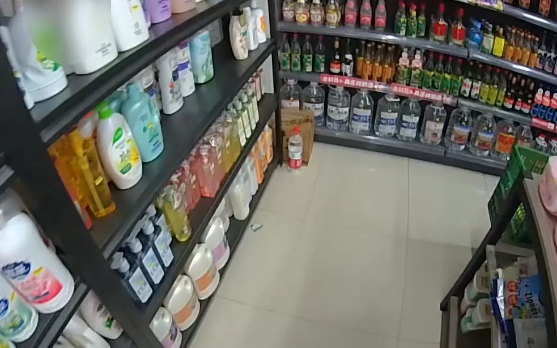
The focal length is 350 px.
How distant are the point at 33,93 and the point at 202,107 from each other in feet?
2.408

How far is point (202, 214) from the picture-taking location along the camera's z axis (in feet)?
4.110

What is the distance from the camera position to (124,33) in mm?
697

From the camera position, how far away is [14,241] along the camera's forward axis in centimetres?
45.3

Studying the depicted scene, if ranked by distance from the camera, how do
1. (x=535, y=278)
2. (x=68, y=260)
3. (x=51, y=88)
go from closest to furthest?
(x=51, y=88) → (x=68, y=260) → (x=535, y=278)

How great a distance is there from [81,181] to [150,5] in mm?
527

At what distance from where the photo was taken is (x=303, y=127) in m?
1.998

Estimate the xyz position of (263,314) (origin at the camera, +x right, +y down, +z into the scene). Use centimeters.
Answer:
(-5.7, 61.6, 143.9)

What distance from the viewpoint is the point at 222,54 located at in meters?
1.549

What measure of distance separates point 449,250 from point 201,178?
1.315 meters

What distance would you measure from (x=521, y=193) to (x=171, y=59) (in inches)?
46.20

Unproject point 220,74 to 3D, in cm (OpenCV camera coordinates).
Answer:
(-23.8, -42.3, 142.6)

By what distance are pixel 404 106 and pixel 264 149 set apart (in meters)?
0.913

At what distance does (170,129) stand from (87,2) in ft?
1.911

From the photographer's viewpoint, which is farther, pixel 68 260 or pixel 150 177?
pixel 150 177

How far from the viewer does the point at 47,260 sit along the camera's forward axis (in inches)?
21.31

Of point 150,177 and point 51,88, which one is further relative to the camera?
point 150,177

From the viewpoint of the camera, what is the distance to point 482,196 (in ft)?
6.512

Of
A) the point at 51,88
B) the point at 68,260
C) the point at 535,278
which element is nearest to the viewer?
the point at 51,88

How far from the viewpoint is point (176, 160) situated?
39.47 inches

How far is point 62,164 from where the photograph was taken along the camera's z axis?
66.6 cm

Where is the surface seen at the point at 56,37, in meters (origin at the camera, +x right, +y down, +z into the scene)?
(-0.447, -0.292, 0.574)
